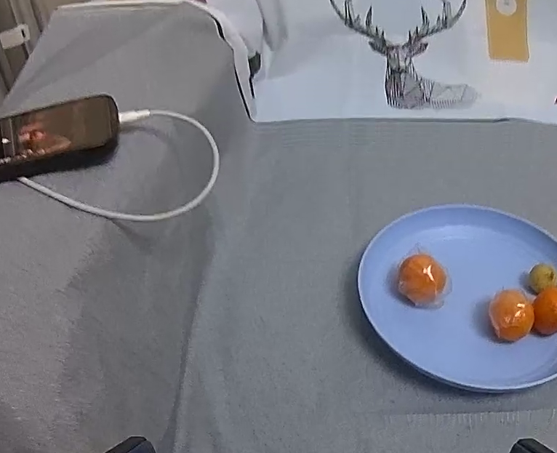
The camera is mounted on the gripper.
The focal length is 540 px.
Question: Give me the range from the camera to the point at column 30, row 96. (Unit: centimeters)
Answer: approximately 42.0 cm

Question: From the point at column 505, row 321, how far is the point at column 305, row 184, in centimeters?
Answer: approximately 26.0 cm

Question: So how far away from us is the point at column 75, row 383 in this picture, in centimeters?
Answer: approximately 25.6 cm

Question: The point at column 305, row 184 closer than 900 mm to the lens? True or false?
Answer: true

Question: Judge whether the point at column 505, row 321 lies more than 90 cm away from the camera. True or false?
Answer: false

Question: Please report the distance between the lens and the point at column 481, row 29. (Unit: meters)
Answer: approximately 0.679 m

